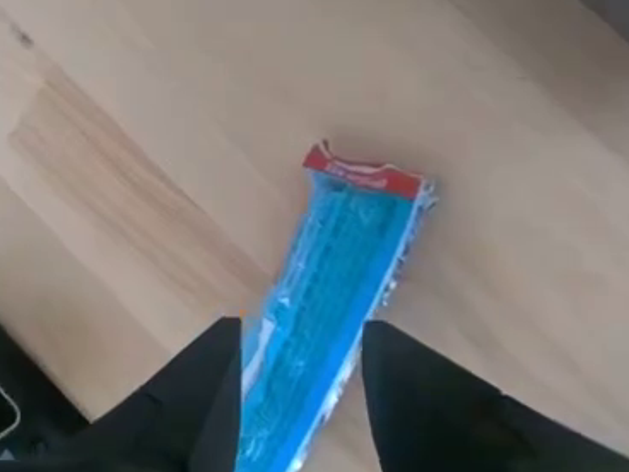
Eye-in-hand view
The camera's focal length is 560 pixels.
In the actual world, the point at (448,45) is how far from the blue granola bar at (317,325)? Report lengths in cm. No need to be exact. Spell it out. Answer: eight centimetres
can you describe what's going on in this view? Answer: a long blue packet with a red end is lying on a light wooden surface. two black gripper fingers reach in from the bottom, on either side of the packet. there's also something dark in the lower left corner.
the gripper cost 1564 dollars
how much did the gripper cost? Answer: 1564 dollars
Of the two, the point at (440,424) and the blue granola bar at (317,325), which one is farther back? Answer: the blue granola bar at (317,325)
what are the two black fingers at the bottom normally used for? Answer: gripping and picking things up
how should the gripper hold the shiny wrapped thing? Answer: gently, by its long sides
